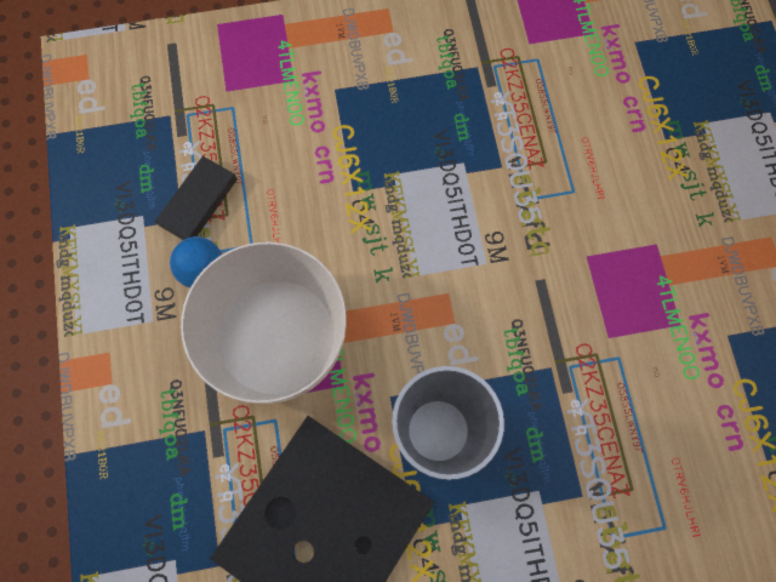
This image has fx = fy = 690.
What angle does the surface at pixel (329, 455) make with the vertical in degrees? 90
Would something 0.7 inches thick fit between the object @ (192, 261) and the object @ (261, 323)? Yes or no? No.
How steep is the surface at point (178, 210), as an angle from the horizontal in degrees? 0
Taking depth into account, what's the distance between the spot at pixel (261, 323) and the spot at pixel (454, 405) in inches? 6.8
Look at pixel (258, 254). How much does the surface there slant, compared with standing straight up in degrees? 6
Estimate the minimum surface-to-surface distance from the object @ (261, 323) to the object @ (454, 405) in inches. 2.3
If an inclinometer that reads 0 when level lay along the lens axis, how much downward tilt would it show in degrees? 75
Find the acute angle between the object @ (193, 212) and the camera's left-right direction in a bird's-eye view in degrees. 59
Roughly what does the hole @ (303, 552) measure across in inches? 0.6
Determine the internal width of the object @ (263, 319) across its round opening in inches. 4.7
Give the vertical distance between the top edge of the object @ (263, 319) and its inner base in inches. 2.4
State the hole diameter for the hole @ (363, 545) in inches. 0.5
